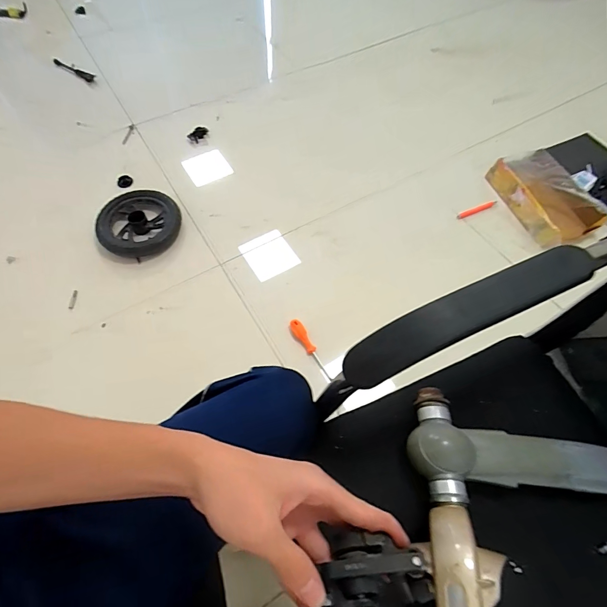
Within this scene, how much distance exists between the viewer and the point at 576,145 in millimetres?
1536

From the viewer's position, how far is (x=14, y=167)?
134.9 cm

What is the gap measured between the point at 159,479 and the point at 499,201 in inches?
57.69

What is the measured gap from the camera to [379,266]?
3.922ft

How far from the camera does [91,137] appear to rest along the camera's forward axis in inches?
57.69

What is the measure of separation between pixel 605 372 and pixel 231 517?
1184mm

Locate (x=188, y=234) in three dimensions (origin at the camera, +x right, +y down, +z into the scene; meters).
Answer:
(-0.378, -0.226, 1.189)

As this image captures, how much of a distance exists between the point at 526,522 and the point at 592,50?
2039 mm

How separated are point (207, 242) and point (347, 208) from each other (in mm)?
489

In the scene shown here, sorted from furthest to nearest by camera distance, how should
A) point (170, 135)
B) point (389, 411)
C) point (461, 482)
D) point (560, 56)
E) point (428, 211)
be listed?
point (560, 56)
point (170, 135)
point (428, 211)
point (389, 411)
point (461, 482)

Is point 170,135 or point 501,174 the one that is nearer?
point 501,174

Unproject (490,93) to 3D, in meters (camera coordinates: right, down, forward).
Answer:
(0.874, -0.989, 1.737)

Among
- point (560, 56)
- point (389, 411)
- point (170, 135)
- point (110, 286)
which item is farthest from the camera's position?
point (560, 56)

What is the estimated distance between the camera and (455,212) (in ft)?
4.323

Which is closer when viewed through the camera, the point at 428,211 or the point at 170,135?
the point at 428,211

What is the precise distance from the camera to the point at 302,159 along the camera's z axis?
6.250 feet

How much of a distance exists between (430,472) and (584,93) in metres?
1.883

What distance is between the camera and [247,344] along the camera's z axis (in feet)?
3.467

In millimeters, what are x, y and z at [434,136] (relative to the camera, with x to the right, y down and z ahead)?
(666, -857, 1886)

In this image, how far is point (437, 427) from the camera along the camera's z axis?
1.545ft

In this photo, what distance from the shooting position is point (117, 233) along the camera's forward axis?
1197 millimetres

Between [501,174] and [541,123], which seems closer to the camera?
[501,174]

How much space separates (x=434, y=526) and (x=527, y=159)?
1447 millimetres
